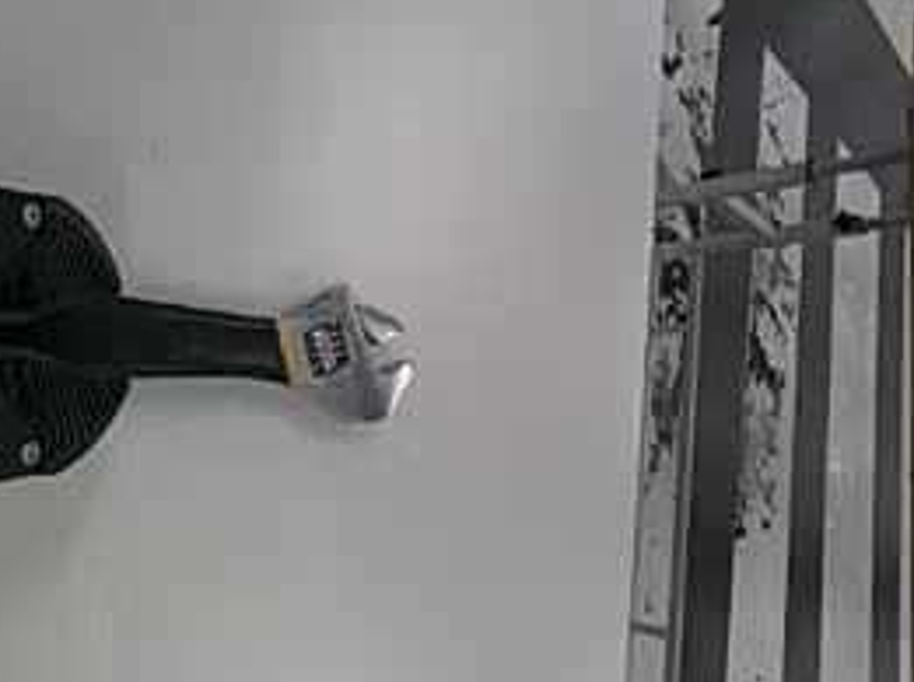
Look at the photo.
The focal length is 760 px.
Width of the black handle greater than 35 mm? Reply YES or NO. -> NO
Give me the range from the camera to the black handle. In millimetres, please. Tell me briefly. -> The black handle has a depth from the camera of 216 mm.
